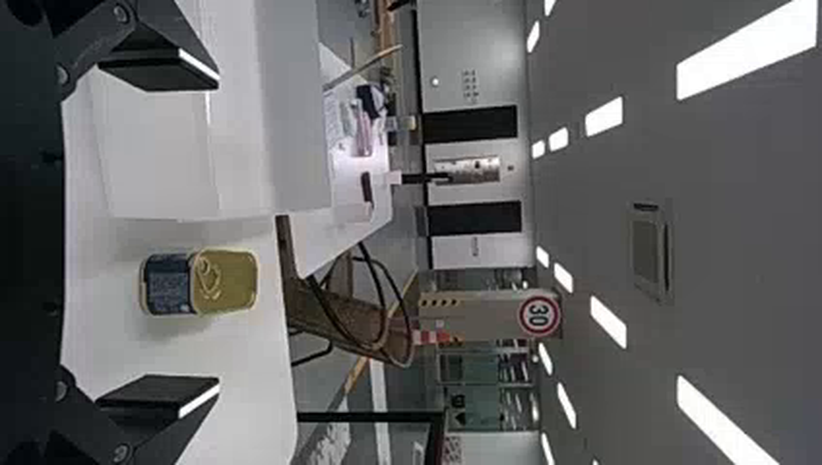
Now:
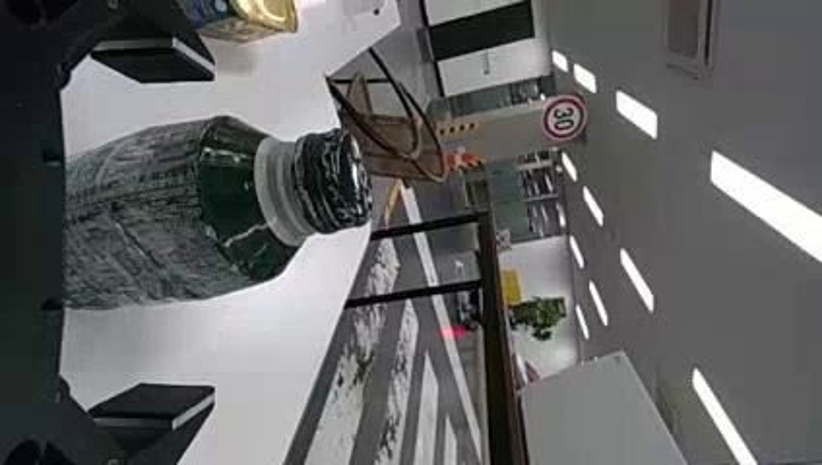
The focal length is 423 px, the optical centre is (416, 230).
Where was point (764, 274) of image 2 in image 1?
out of view
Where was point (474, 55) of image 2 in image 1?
[464, 237]
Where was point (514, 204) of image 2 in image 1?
[487, 388]
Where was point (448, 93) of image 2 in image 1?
[437, 267]
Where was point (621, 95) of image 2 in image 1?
[594, 301]
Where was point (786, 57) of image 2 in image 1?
[732, 302]
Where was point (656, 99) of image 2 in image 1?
[626, 312]
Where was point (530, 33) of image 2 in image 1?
[517, 228]
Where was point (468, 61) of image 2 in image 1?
[459, 241]
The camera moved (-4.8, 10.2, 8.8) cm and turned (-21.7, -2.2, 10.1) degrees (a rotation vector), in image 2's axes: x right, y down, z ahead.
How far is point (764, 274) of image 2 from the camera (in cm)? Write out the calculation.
In image 1: out of view, so can't triangulate
Depth by eye ≈ 299.4 cm
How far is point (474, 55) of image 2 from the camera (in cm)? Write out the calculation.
In image 1: (464, 237)
Lens distortion: small
With the camera's turn undone = (464, 237) rotated by (21.7, 2.2, -10.1) degrees = (470, 59)
Disparity in x = 470 − 474 = -4 px, too small to triangulate
Depth by eye ≈ 908.0 cm
